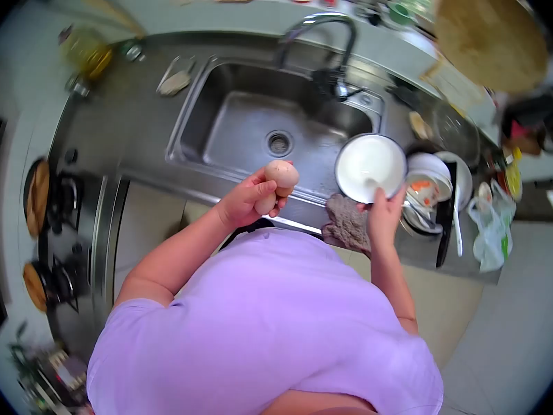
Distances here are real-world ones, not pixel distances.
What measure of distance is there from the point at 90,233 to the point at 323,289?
0.842 meters

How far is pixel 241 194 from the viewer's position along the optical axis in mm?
328

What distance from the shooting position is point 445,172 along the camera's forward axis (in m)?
0.404

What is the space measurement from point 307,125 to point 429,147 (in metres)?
0.465

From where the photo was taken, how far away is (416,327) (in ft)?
1.020

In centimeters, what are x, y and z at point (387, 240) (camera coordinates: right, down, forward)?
(19.3, 5.7, 33.2)

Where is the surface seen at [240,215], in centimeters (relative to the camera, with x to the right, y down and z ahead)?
(-5.7, 1.2, 34.1)

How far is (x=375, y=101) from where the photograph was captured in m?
0.582

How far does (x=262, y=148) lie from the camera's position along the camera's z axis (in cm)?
80.3

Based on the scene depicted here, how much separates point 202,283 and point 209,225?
0.151 meters

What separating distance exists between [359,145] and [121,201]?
76.5 cm

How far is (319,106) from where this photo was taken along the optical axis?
719 millimetres

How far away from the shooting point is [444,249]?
437mm

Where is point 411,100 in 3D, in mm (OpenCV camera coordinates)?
(456, -360, 543)

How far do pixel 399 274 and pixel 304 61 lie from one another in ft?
2.091

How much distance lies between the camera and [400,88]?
1.778 ft

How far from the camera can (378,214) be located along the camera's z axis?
33.9cm
